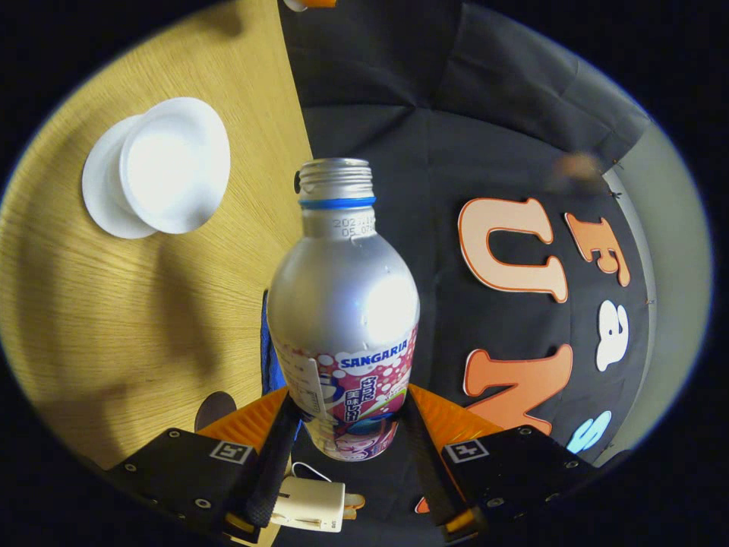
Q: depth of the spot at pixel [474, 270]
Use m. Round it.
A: 0.53 metres
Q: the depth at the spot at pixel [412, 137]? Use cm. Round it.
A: 70 centimetres
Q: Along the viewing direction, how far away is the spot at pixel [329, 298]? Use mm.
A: 73 millimetres
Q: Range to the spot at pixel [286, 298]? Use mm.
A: 77 millimetres
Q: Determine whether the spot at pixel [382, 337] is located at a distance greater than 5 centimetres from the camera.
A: Yes
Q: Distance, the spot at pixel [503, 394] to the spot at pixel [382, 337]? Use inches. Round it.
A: 21 inches
